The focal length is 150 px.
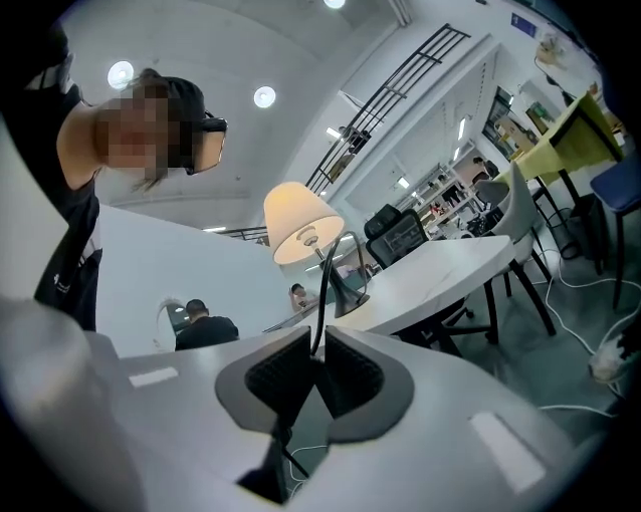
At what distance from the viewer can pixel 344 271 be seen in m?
0.730

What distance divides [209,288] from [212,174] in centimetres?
442.4

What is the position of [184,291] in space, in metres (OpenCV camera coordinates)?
(-1.664, 0.449, 1.465)

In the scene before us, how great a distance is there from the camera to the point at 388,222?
116.2 cm

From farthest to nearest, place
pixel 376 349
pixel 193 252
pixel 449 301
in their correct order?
pixel 193 252 > pixel 449 301 > pixel 376 349

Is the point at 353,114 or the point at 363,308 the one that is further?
the point at 353,114

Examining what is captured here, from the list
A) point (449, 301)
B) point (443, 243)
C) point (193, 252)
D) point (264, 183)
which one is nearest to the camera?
point (449, 301)

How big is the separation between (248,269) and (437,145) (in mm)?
5385

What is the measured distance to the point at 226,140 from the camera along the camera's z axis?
10.741ft

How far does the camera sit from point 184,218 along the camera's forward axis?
467.5cm

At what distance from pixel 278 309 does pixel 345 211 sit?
2.491m

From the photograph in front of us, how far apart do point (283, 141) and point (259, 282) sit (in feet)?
14.400

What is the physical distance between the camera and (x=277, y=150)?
4.198m

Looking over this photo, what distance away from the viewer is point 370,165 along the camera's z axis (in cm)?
273.6

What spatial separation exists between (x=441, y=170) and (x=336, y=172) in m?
2.394

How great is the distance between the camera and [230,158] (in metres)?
3.825

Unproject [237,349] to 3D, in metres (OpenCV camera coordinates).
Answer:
(-0.043, 0.049, 0.066)

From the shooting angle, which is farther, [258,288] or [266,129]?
[266,129]

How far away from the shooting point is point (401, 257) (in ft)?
3.658

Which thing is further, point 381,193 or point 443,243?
point 381,193

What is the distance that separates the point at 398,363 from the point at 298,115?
17.515ft

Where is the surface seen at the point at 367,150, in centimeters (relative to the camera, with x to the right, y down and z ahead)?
(95.0, -213.4, 261.4)

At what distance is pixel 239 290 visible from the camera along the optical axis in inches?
76.90
